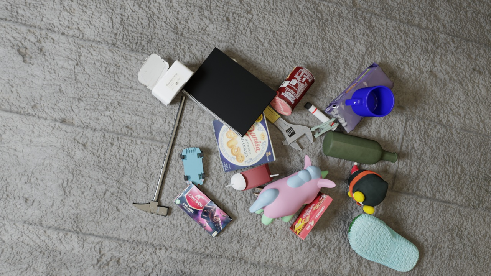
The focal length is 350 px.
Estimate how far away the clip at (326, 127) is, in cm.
98.7
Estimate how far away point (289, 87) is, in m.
0.920
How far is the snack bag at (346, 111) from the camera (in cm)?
99.9
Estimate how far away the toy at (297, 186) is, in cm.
91.4
